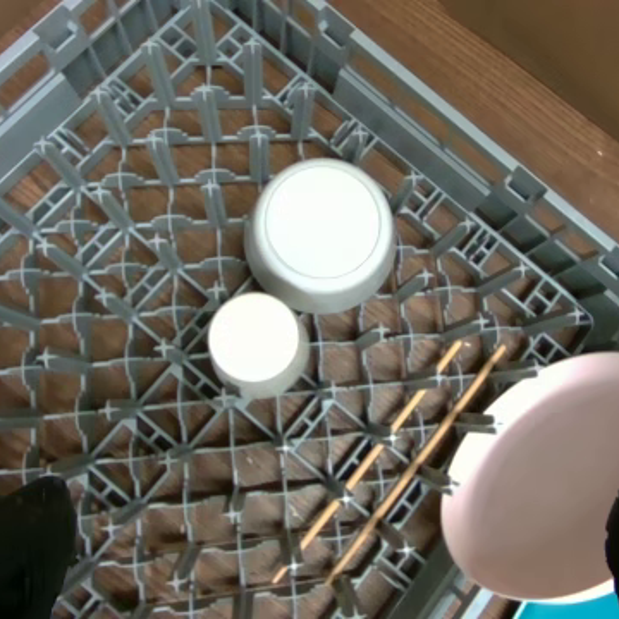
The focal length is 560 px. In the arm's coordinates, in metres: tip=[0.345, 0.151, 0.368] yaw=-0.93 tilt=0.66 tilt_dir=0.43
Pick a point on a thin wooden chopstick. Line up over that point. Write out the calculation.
Thin wooden chopstick: pixel (454, 349)
Going straight down, the gripper lands at: (267, 436)
Gap right in the picture: about 0.154 m
Gap up in the picture: about 0.073 m
Picture right, in the arm's axes = (cos(yaw), sin(yaw)) = (cos(-0.93), sin(-0.93)) = (0.598, -0.802)
Picture up, in the arm's axes = (-sin(yaw), cos(yaw)) = (0.802, 0.598)
Move = gap right * picture right + gap up * picture up = 0.154 * (0.598, -0.802) + 0.073 * (0.802, 0.598) = (0.151, -0.080) m
Goal = tip + move = (0.345, 0.151) + (0.151, -0.080) = (0.496, 0.071) m
Distance to move = sqrt(0.151^2 + (-0.080)^2) = 0.171 m
Lined up before the move (within 0.02 m)? 0.171 >= 0.02, so no
